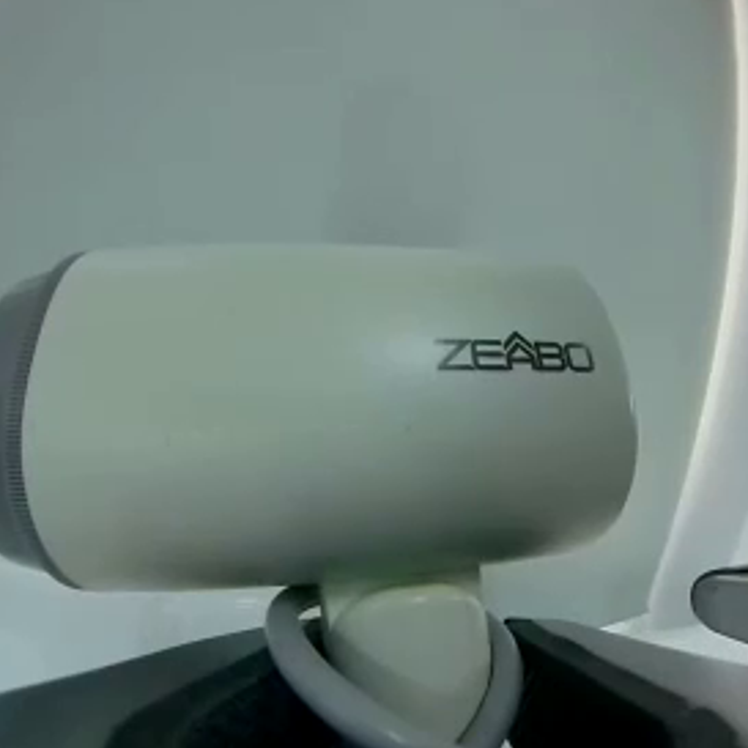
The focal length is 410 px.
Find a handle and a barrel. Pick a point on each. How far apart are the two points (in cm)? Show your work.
Handle: pixel (420, 683), depth ≈ 7.4 cm
Barrel: pixel (305, 406), depth ≈ 6.6 cm
Difference in the image plane ≈ 5.8 cm
Depth difference = 7.4 - 6.6 = 0.8 cm
Distance = √(difference in the image plane² + depth difference²) = √(5.8² + 0.8²) = 5.9 cm
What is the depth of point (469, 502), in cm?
7.4
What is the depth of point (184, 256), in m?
0.07
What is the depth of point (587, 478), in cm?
8.0
